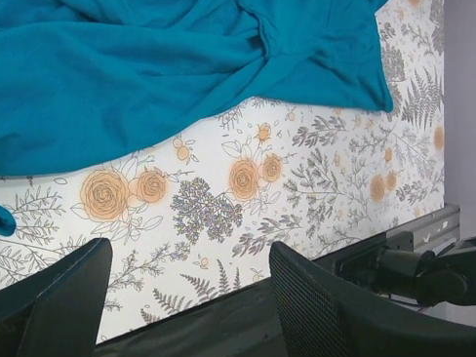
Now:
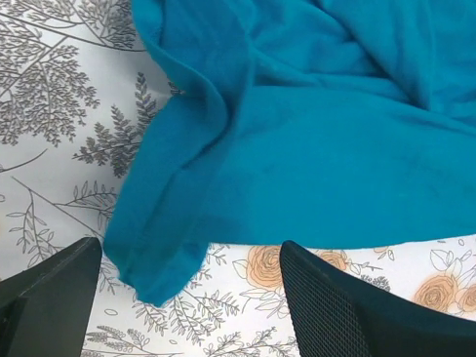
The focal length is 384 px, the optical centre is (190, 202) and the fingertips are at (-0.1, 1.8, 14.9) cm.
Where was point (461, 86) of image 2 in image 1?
[165, 18]
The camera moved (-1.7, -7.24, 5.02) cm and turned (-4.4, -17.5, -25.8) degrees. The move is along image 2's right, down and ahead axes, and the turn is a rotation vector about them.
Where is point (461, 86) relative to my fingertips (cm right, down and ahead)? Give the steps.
In image 1: (165, 18)
Lens distortion: small
Without the rotation = (165, 18) rotated by (4.4, 17.5, 25.8) degrees = (382, 4)
Disparity in y = 4 - 86 = -82 px
Pixels from centre = 4 - 202 = -198 px
Depth = (focal length * move down - pixels from centre * move ahead) / disparity = (384 * (-7.24) - (-198) * 5.02) / (-82) = (-2780.16 - (-993.96)) / (-82) = -1786.2 / (-82) = 21.8 cm
Right of the camera: about 15.7 cm
Down from the camera: about -6.7 cm
Offset = (right, down, depth) - fingertips = (15.7, -6.7, 21.8) - (-0.1, 1.8, 14.9) = (15.8, -8.5, 6.9) cm
Between the fingers? no
